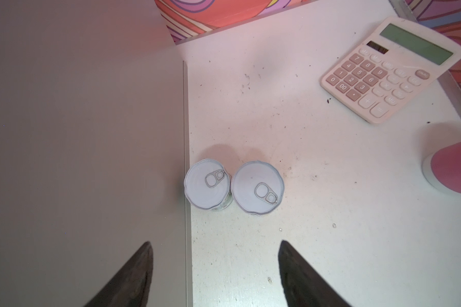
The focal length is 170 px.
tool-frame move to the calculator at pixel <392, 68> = right: 30 cm, then up: 8 cm, then forward: 25 cm
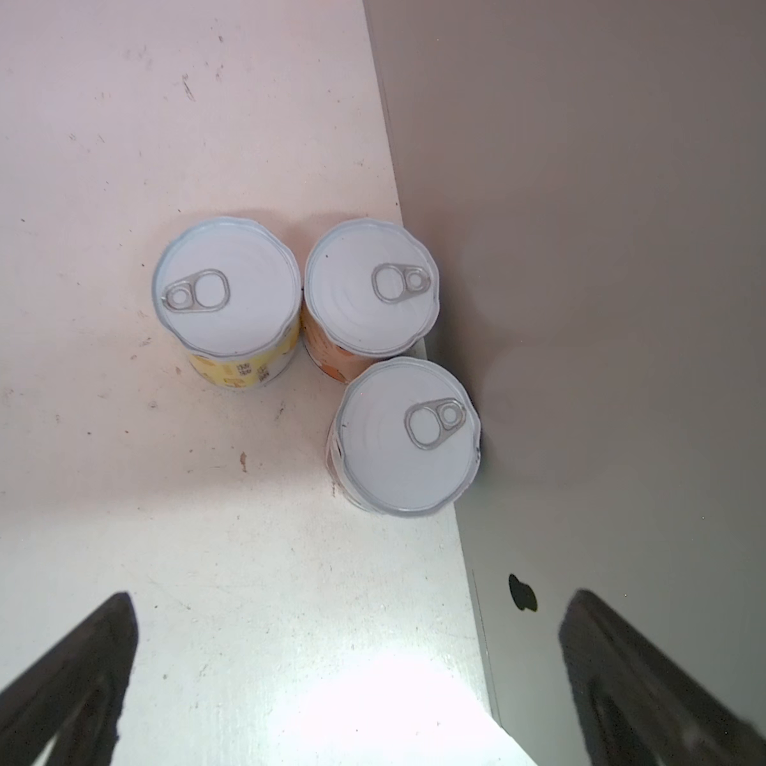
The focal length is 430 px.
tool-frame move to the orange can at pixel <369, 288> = right: 2 cm, then up: 2 cm, then forward: 16 cm
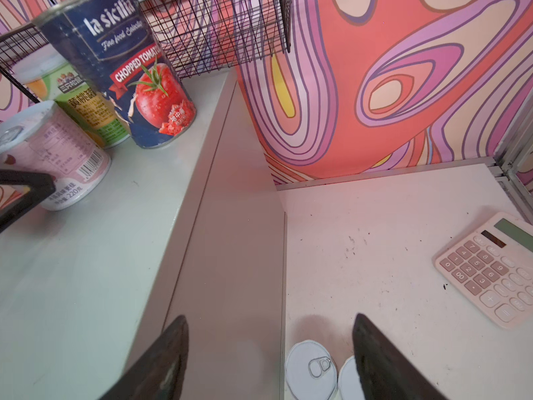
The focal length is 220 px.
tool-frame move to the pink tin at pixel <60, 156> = left: 18 cm, then up: 3 cm, then forward: 13 cm
